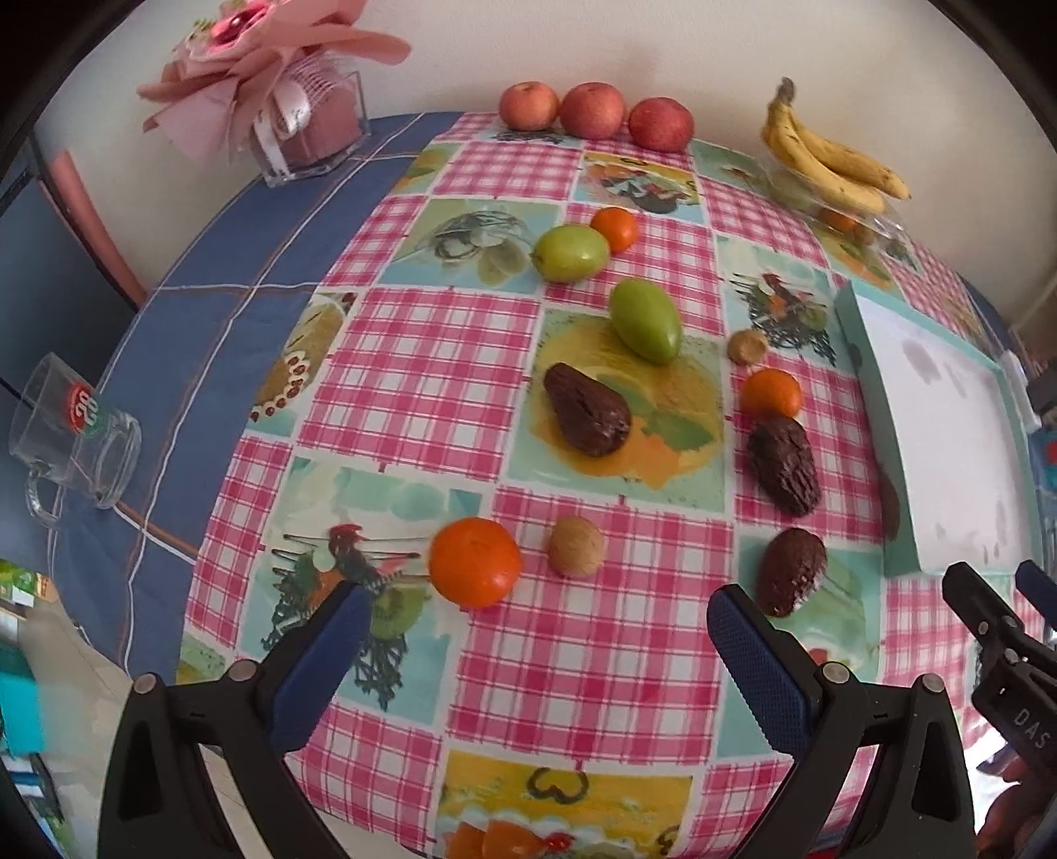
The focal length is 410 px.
Query: right or left: where does the small tan fruit at (577, 546) have to go to get to the dark avocado at (790, 579)?
Result: Right.
Query: is a 0.6 inches opening between the fingers too small for the small tan fruit at (577, 546)?
Result: Yes.
